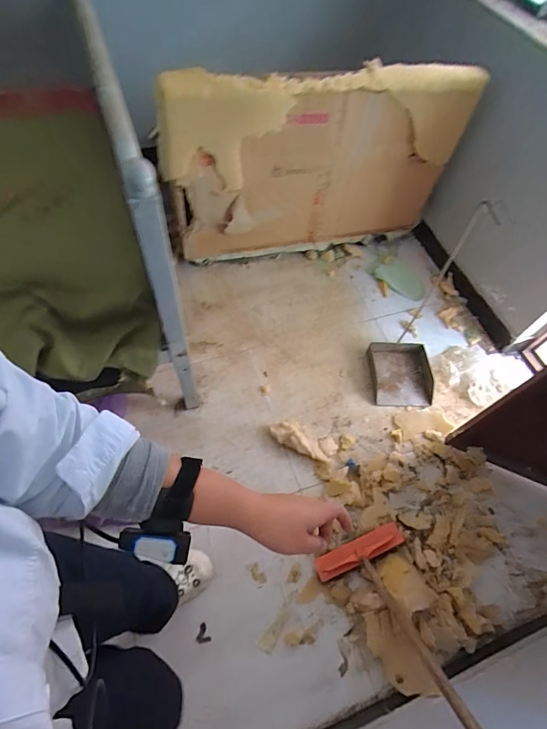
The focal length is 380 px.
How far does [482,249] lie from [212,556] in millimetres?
1470

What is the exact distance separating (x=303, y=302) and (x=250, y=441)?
633 millimetres

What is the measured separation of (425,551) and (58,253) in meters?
1.505

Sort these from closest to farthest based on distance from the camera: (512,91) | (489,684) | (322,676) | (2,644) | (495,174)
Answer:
(2,644) → (489,684) → (322,676) → (512,91) → (495,174)

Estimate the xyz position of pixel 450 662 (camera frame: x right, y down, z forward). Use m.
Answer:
(0.481, 0.814, 1.042)

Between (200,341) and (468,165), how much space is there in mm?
1285

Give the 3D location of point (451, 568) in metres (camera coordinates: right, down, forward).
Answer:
(0.534, 0.611, 1.143)

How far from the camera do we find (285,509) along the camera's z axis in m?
0.402

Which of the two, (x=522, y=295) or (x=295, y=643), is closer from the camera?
(x=295, y=643)

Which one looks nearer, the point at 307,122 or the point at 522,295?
the point at 307,122

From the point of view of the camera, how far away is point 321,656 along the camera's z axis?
1038mm

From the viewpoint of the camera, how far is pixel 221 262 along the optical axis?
162.1 centimetres

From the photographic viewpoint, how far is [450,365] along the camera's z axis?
150.4 centimetres

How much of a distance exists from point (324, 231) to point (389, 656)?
4.880 ft

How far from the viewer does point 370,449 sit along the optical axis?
133.1 cm

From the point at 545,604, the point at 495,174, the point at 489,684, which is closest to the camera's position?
the point at 489,684

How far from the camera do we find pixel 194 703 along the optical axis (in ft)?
3.150

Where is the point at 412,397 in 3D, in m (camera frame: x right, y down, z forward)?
(0.529, 0.125, 1.452)

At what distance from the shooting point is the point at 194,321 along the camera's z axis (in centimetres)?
152.3

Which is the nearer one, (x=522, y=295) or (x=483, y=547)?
(x=483, y=547)

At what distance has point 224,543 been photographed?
45.16 inches

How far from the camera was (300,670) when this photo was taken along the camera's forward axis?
1.022 metres

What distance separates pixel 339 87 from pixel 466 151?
611 mm
